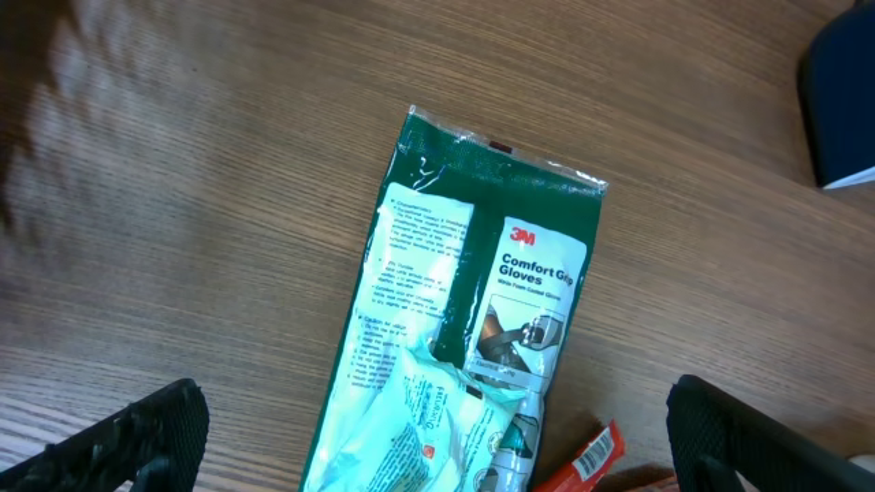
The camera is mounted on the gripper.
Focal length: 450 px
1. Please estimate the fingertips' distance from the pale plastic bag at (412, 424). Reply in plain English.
The straight-line distance between the gripper tips and the pale plastic bag at (412, 424) is 14.0 cm.
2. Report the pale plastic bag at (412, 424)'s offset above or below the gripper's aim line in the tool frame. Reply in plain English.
In the tool frame, the vertical correction needed to align with the pale plastic bag at (412, 424) is 10.6 cm down.
